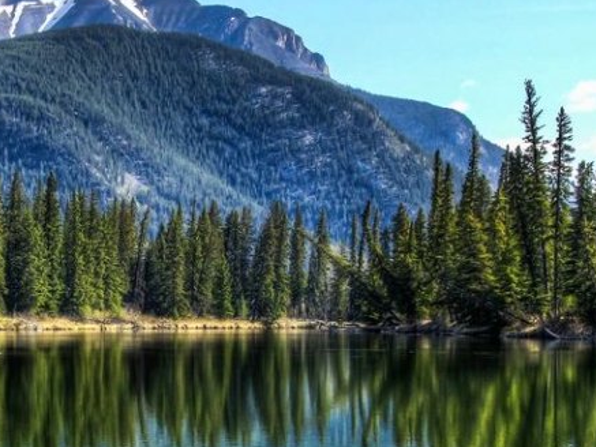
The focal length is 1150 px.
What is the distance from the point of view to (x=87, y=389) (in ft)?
127

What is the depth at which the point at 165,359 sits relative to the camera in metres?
62.1

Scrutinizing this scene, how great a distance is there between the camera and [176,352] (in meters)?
71.6

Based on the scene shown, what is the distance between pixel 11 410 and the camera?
98.7 ft

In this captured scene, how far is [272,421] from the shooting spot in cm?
2996

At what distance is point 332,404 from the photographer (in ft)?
115

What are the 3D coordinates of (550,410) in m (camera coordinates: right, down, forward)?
(6.61, 4.99, 31.11)

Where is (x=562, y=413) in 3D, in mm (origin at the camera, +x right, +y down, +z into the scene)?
(6756, 4934, 30323)

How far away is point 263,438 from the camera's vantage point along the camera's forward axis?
26312mm

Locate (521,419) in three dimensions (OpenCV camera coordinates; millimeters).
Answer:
(5510, 4894, 29141)

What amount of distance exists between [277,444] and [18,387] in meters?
15.7

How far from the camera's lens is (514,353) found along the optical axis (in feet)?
216

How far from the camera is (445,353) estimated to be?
219 ft

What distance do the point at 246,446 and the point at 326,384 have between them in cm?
1878
